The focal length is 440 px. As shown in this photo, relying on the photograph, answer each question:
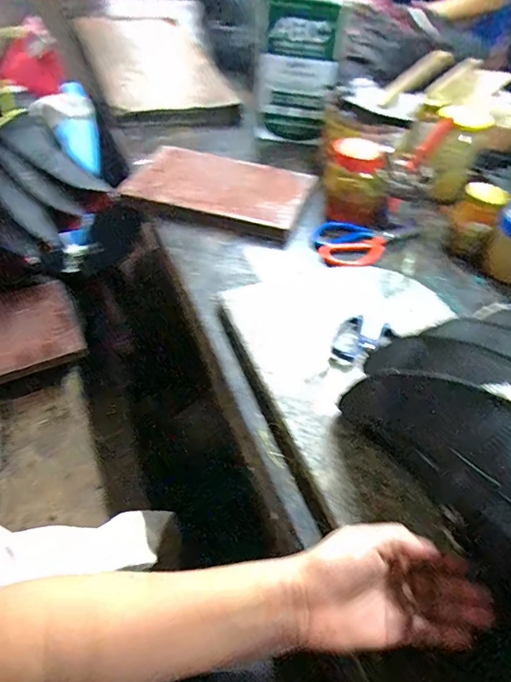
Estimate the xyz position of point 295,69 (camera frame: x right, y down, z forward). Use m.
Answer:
(0.075, -0.479, 0.844)

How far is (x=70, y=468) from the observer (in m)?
0.709

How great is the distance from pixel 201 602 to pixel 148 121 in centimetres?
88.2

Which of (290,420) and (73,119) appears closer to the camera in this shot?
(290,420)

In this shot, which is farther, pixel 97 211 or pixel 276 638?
pixel 97 211

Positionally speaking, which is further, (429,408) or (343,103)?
(343,103)

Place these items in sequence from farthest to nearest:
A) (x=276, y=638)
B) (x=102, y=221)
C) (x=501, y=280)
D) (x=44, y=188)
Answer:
(x=102, y=221)
(x=44, y=188)
(x=501, y=280)
(x=276, y=638)

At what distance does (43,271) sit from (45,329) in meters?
0.168

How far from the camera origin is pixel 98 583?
0.309 meters

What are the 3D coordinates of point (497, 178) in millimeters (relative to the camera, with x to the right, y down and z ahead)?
(393, -259, 727)

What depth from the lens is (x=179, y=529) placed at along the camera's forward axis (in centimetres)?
58.9

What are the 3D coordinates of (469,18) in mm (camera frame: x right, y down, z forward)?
(507, -751, 1098)

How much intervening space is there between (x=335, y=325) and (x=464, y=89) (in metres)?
0.797

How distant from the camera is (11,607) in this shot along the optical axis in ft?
0.926

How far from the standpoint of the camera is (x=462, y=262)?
66.4cm

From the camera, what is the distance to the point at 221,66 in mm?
1126

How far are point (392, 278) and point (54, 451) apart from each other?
0.589 metres

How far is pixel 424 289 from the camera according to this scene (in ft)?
1.954

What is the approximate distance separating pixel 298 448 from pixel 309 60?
73.3cm

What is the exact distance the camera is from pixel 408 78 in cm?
78.5

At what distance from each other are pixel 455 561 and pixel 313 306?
33.3 cm

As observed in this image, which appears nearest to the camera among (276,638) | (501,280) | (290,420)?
(276,638)

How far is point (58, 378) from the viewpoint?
801 millimetres
